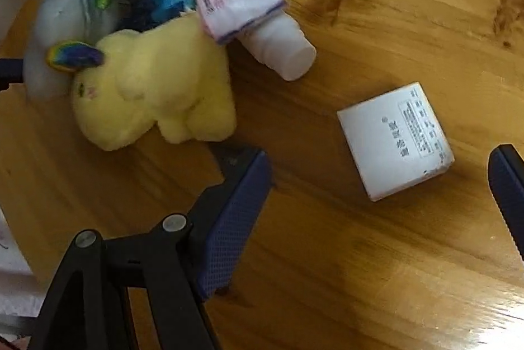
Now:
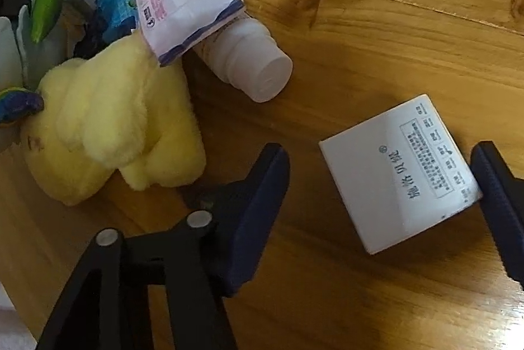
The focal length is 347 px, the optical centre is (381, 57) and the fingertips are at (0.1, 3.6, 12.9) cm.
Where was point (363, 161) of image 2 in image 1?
[369, 128]
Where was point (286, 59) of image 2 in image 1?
[312, 48]
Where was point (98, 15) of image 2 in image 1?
out of view
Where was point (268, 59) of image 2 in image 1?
[298, 47]
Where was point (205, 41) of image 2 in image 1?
[250, 28]
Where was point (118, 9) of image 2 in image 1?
out of view
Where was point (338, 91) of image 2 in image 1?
[350, 77]
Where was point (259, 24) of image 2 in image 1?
[292, 19]
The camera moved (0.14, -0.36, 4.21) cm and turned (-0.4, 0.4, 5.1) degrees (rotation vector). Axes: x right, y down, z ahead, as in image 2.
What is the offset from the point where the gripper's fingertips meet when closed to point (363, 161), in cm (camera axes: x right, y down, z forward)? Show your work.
Same point in image 1: (369, 128)
Lens distortion: too large to triangulate
Depth by eye ≈ 10.5 cm
Right of the camera = (x - centre x) · depth / focal length = (363 - 381) · 10.5 / 347 = -0.5 cm
Down from the camera = (y - centre y) · depth / focal length = (161 - 57) · 10.5 / 347 = 3.1 cm
Offset = (right, down, depth) - fingertips = (-0.5, 3.1, 10.5) - (0.1, 3.6, 12.9) = (-0.6, -0.5, -2.4) cm
Between the fingers? maybe
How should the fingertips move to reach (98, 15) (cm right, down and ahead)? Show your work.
Same point in image 1: out of view, so can't triangulate
Depth by eye ≈ 15.2 cm
Right of the camera ≈ -16.6 cm
Down from the camera ≈ -2.5 cm
Offset = (right, down, depth) - fingertips = (-16.6, -2.5, 15.2) - (0.1, 3.6, 12.9) = (-16.7, -6.1, 2.3) cm
Between the fingers? no
